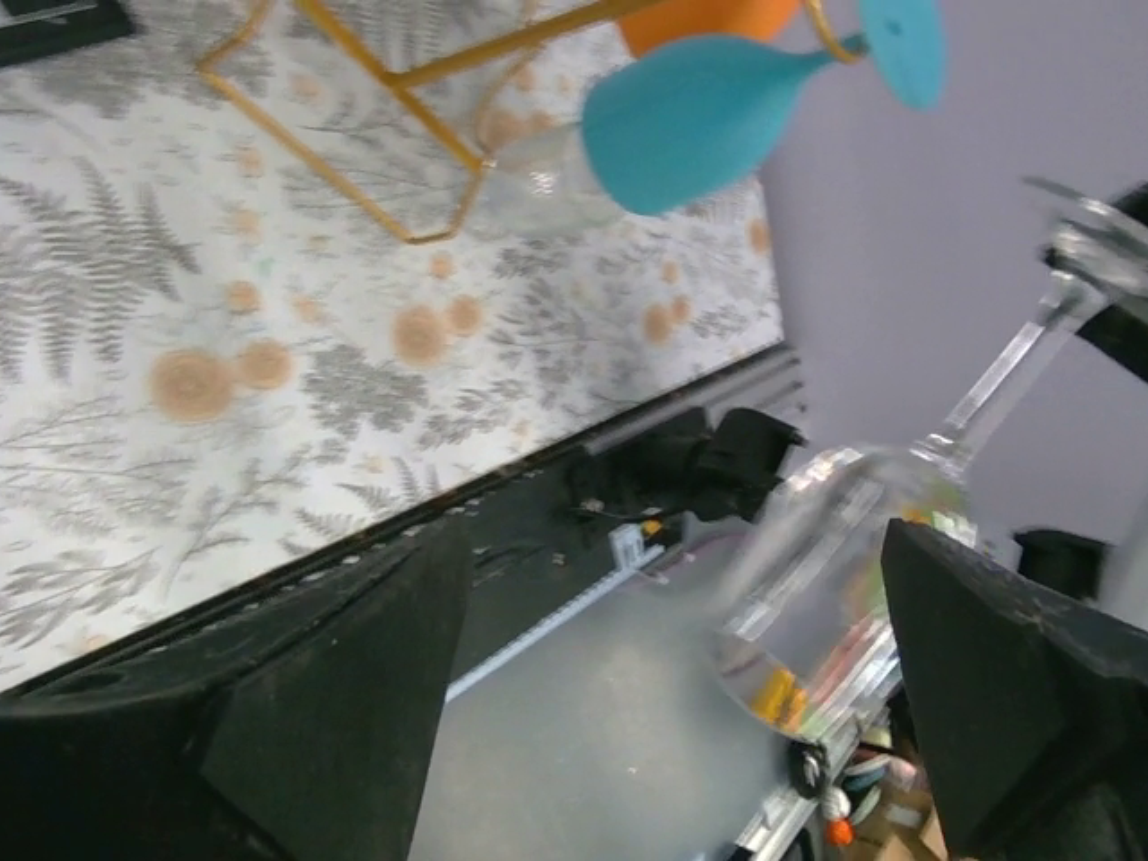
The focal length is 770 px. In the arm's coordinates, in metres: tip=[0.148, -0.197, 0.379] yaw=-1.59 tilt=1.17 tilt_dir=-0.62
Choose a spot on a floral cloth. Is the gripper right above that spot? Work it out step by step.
Floral cloth: at (230, 372)
Where the gripper would land: (72, 471)
Offset right in the picture ≈ 0.072 m
Offset up in the picture ≈ 0.052 m
Picture right, in the arm's axes = (cos(yaw), sin(yaw)) = (cos(-1.59), sin(-1.59)) = (-0.019, -1.000)
Picture up, in the arm's axes = (-sin(yaw), cos(yaw)) = (1.000, -0.019)
Move = offset right * picture right + offset up * picture up = 0.072 * (-0.019, -1.000) + 0.052 * (1.000, -0.019) = (0.051, -0.073) m
New position = tip + move = (0.148, -0.197) + (0.051, -0.073) = (0.199, -0.270) m
Length of the move = sqrt(0.051^2 + (-0.073)^2) = 0.089 m
Lined up (within 0.02 m)? 0.089 >= 0.02, so no
